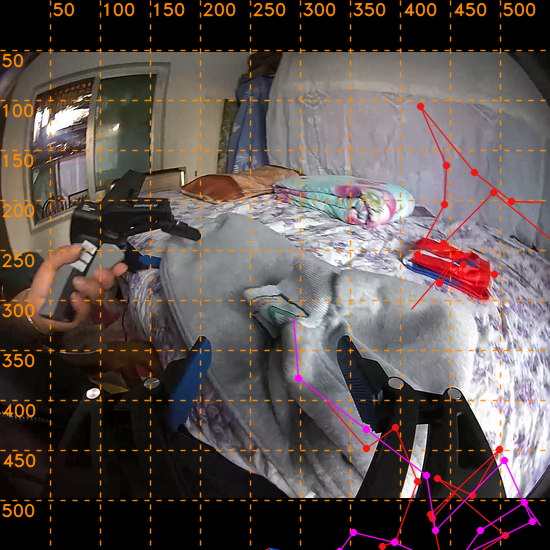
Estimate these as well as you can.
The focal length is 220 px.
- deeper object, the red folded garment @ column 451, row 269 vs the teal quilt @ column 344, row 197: the teal quilt
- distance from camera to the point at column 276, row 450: 114mm
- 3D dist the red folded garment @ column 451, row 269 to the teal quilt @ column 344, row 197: 382mm
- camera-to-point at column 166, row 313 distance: 245mm
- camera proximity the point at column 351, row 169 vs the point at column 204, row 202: the point at column 204, row 202
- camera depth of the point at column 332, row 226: 542mm
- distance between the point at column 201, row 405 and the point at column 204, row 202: 731mm
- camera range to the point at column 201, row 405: 178mm
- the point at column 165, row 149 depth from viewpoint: 1322mm
